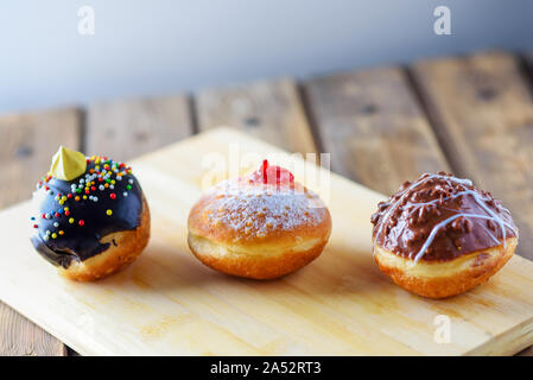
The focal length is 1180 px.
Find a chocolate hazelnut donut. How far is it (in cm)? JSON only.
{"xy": [442, 235], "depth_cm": 63.9}
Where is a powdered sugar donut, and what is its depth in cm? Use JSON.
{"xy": [259, 225], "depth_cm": 66.5}
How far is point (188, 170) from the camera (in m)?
0.810
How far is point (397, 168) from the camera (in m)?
0.862
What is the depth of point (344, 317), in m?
0.650
